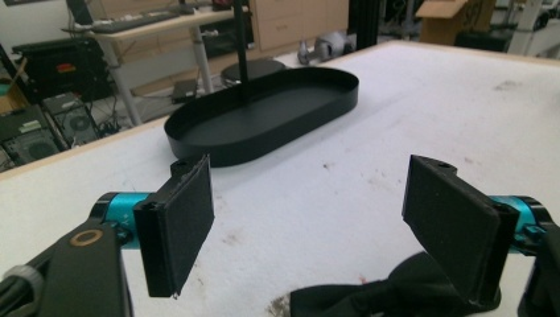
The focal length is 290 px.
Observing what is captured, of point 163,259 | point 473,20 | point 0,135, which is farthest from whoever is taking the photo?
point 473,20

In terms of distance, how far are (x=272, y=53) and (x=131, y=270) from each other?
3.121 m

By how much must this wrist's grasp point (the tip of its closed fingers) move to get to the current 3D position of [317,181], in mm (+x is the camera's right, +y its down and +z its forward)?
(28, 16, 174)

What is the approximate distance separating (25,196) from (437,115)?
1.647 ft

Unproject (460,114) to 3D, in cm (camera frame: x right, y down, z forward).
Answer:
(23.8, -5.9, 37.7)

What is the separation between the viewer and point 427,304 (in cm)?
17.1

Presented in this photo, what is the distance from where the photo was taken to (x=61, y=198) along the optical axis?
30.0cm

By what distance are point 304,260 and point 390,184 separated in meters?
0.119

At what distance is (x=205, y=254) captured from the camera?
0.739ft

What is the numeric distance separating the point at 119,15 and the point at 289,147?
237.4 cm

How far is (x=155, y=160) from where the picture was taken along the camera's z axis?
0.349m

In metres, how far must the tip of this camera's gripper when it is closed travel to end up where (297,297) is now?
0.106

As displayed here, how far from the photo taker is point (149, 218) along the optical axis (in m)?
0.068

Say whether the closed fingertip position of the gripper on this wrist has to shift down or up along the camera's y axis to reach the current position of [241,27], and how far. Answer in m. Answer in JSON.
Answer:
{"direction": "up", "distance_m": 0.189}

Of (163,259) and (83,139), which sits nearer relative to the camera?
(163,259)

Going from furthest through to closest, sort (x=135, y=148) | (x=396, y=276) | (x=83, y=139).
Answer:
(x=83, y=139)
(x=135, y=148)
(x=396, y=276)

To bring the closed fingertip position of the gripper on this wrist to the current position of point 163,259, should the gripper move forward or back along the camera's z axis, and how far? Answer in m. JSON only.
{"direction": "back", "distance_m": 0.044}

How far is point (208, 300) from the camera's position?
19.4cm

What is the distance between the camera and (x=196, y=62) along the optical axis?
2031 millimetres

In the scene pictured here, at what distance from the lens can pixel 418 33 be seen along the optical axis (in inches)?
126.54

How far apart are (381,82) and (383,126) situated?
0.519ft

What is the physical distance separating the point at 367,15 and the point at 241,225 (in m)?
1.524

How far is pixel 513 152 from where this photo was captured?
0.299 meters

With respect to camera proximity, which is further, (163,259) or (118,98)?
(118,98)

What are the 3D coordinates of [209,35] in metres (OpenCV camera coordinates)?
(-0.671, -1.172, 2.707)

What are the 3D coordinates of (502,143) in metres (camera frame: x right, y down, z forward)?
(0.245, -0.017, 0.314)

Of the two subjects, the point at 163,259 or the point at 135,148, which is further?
the point at 135,148
